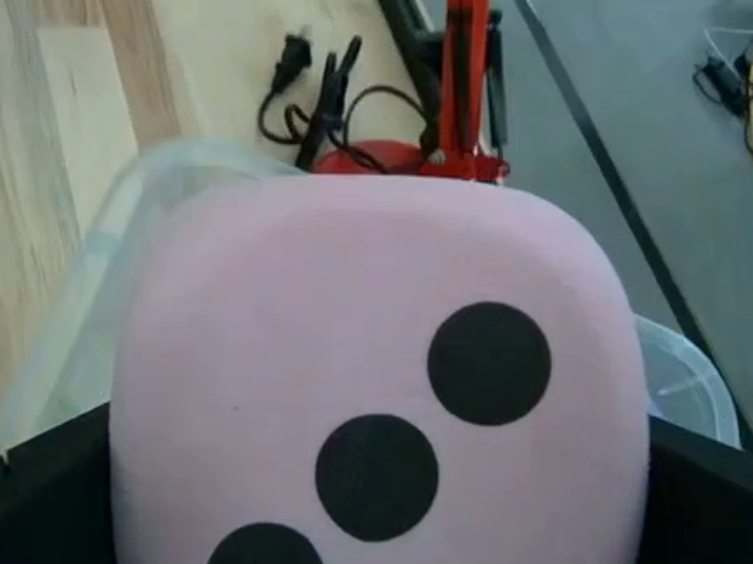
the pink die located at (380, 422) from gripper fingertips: 3.6 cm
